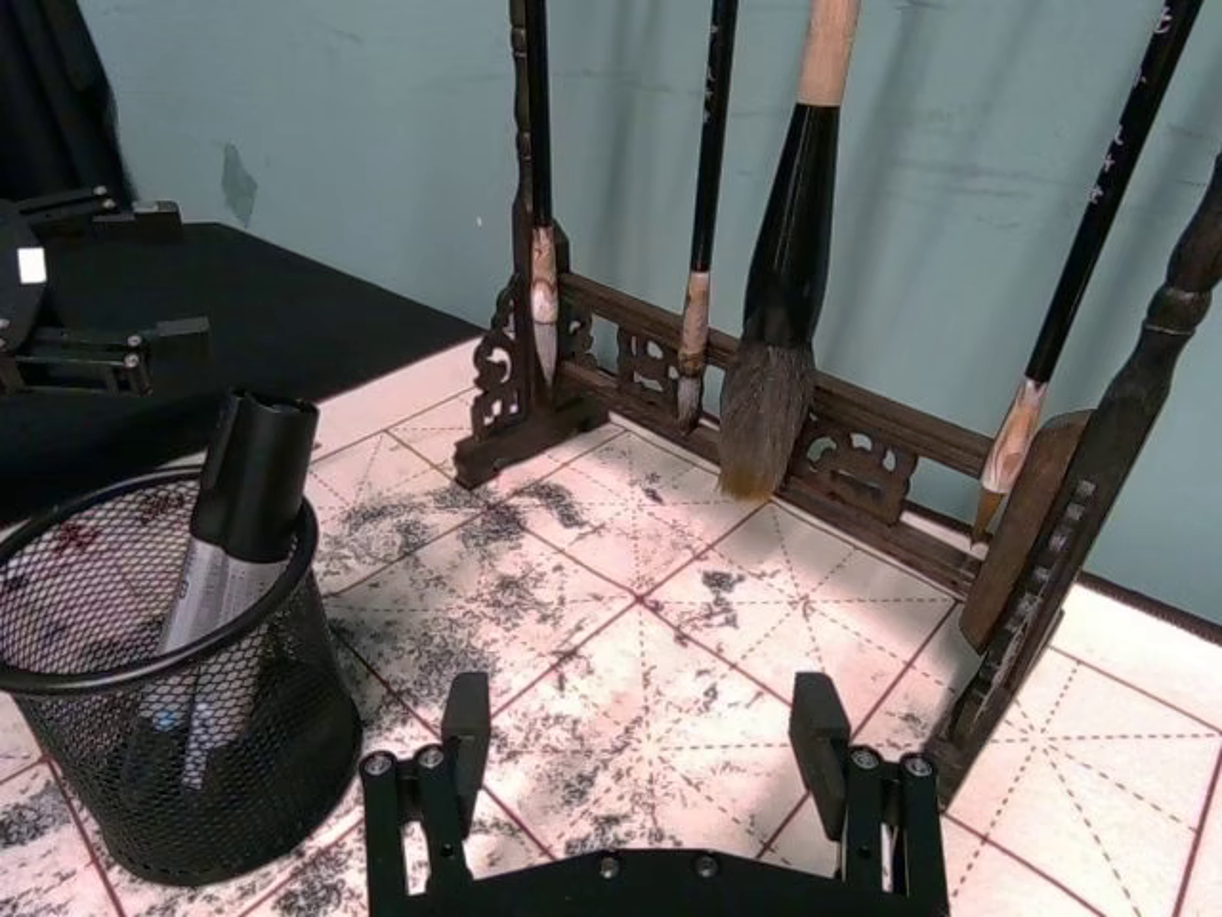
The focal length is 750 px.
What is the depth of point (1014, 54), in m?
0.292
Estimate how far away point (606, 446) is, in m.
0.427
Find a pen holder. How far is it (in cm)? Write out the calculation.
Pixel: (90, 572)
Edges: (131, 482), (219, 879)
Size in the image = √((219 - 131)² + (879 - 482)²) = 407 px
Real size ≈ 12.6 cm
Distance from the camera = focal length · real size / size in the image = 750 · 12.6 / 407 = 23.2 cm
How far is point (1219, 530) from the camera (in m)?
0.312
